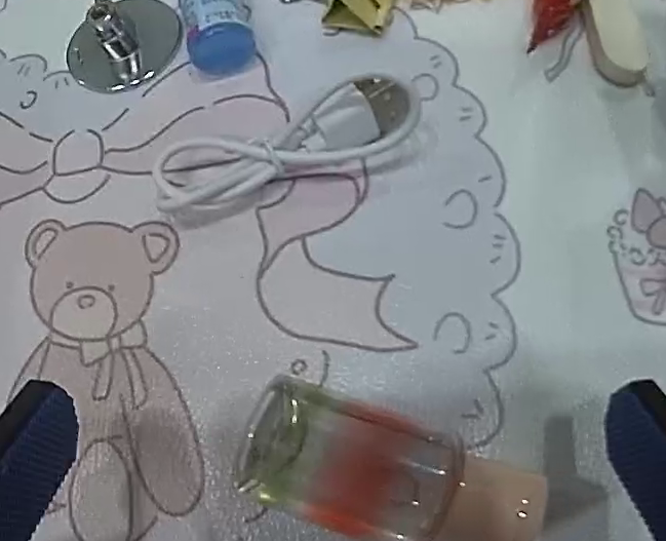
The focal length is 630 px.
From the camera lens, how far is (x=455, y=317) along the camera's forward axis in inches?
5.22

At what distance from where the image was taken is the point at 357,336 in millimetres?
133

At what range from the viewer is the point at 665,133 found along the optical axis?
14.1 centimetres

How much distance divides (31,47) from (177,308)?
3.69 inches

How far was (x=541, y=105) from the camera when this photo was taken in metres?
0.15

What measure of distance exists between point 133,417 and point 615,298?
10.7cm

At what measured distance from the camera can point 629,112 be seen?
0.472ft

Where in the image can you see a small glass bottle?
[358,478]

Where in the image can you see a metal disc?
[124, 44]

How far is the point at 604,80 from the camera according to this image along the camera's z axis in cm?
14.7

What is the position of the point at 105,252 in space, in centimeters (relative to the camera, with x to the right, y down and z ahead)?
(-5.3, -0.4, 14.2)

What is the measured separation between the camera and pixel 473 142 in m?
0.14

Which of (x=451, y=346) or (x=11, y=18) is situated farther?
(x=11, y=18)

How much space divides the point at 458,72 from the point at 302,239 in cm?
5.9

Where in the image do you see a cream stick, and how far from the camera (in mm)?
(615, 32), 145 mm

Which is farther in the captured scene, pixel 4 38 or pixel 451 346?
pixel 4 38

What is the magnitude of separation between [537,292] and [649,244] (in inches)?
1.18

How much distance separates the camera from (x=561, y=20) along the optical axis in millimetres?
151

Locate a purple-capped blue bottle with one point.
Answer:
[211, 6]

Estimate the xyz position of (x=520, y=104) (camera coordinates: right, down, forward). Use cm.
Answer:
(4.6, -4.0, 14.7)

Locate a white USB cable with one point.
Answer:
(297, 155)
